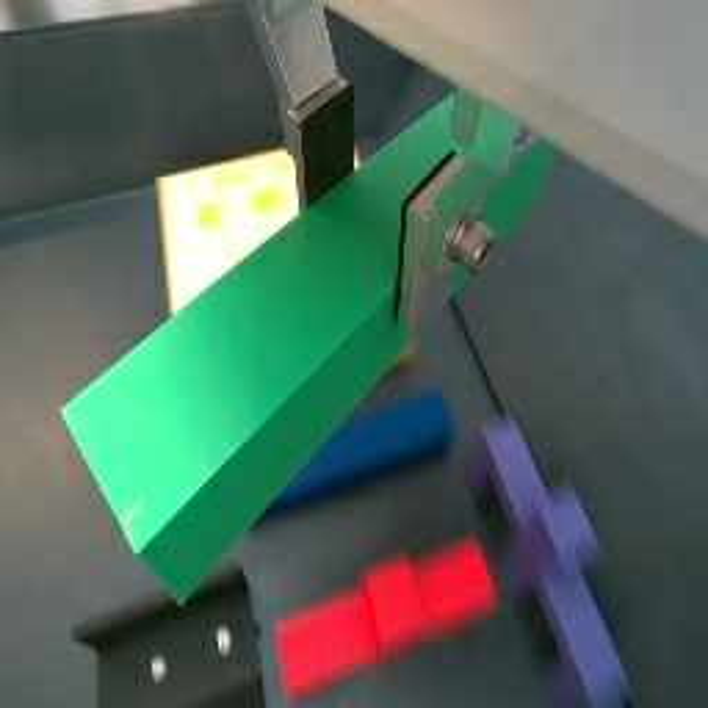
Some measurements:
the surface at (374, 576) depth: 281 mm
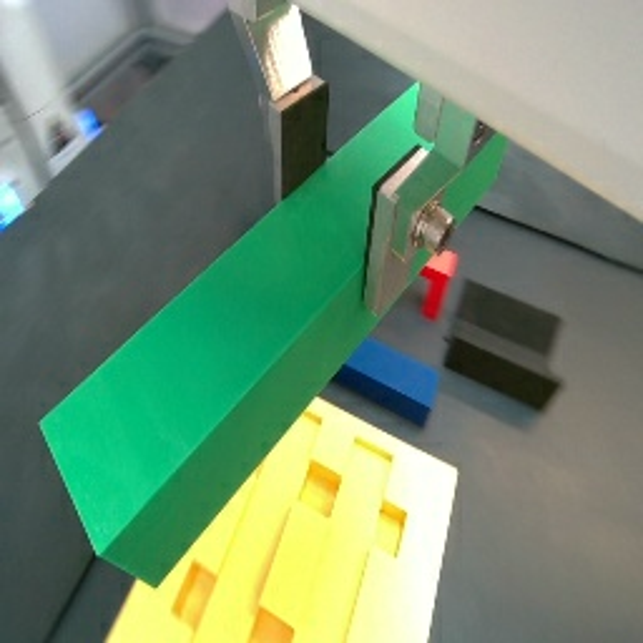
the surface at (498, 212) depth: 593 mm
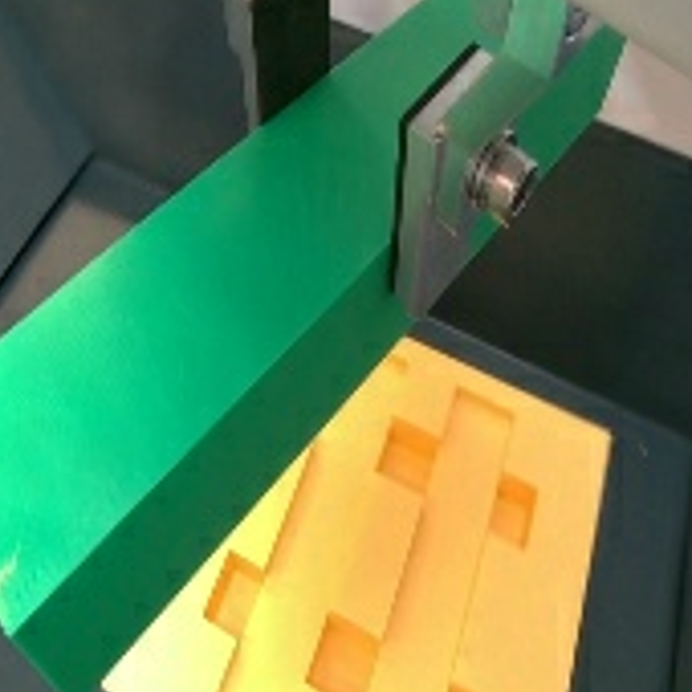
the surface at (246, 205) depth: 128 mm
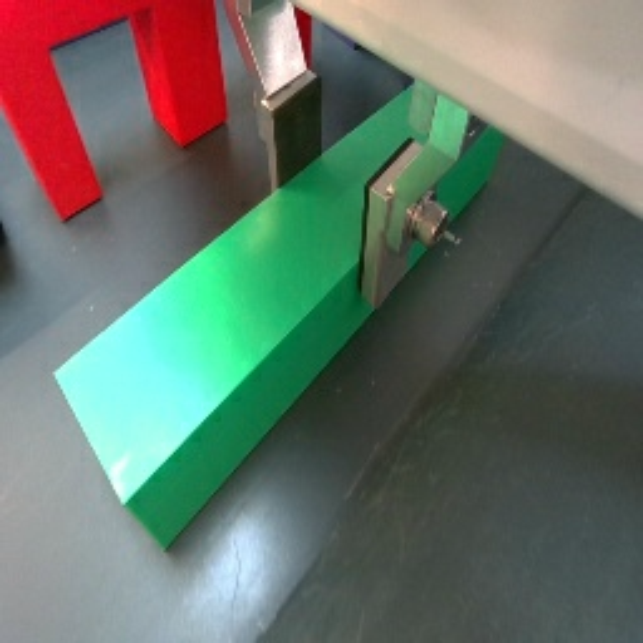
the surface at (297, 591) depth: 111 mm
